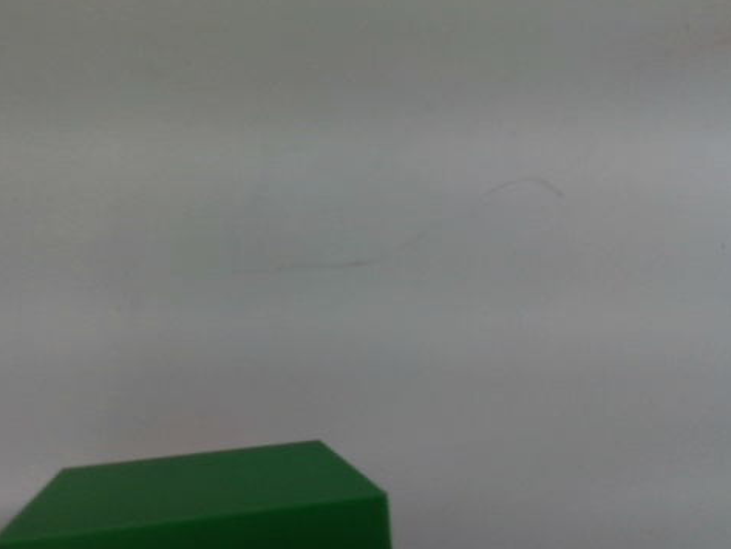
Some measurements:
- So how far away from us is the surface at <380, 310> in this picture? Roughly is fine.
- 8 in.
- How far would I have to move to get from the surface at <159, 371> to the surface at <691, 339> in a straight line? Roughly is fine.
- 6 in.
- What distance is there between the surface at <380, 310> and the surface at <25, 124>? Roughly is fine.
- 4 in.
